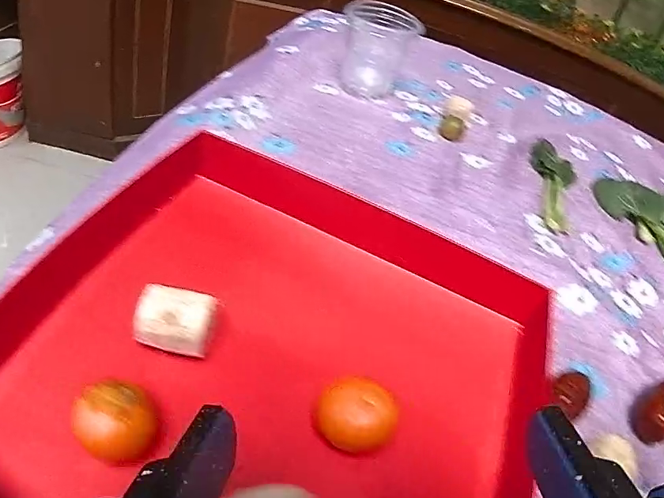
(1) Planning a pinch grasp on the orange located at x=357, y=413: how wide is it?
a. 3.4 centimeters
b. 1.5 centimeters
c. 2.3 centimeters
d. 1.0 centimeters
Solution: a
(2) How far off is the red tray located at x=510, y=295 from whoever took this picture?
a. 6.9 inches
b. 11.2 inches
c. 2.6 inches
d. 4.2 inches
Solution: b
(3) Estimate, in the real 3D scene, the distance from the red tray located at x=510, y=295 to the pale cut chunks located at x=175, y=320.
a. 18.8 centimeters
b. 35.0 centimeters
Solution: a
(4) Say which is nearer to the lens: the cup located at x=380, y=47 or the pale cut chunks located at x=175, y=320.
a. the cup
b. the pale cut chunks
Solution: b
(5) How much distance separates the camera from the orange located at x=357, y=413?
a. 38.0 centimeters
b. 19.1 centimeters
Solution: b
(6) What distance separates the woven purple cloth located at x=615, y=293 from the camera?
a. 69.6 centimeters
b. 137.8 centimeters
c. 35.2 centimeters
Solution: c
